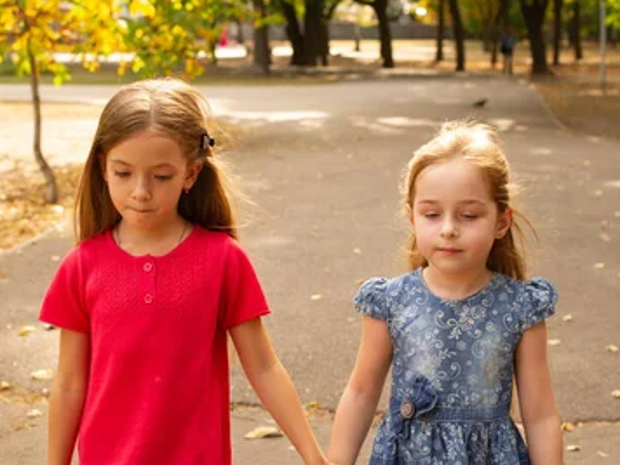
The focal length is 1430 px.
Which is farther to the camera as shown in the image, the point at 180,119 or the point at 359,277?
the point at 359,277

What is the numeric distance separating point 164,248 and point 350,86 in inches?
1345

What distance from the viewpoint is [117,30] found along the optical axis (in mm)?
13741

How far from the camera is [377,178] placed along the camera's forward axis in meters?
15.3

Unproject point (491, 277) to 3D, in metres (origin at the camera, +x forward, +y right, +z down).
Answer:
(3.04, 0.38, 0.10)

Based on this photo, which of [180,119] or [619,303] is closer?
[180,119]

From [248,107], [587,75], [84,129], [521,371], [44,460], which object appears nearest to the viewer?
[521,371]

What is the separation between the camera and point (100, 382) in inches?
118

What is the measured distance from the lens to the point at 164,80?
316cm

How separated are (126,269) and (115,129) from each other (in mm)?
295

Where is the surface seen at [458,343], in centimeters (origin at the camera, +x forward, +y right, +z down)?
(294, 30, 23)

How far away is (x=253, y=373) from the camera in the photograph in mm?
3120

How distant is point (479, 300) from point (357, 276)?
21.7 feet

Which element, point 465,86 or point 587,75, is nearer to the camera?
point 465,86

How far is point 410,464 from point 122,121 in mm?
920

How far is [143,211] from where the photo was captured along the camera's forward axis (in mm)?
2952

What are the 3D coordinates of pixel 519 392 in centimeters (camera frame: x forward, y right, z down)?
(299, 44, 33)

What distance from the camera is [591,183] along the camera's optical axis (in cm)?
1465

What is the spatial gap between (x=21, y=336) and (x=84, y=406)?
4812mm

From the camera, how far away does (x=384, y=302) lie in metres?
3.02

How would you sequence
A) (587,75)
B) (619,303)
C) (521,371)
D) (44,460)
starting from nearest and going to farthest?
(521,371) → (44,460) → (619,303) → (587,75)

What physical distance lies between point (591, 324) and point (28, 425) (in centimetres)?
345

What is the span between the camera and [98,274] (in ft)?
9.90
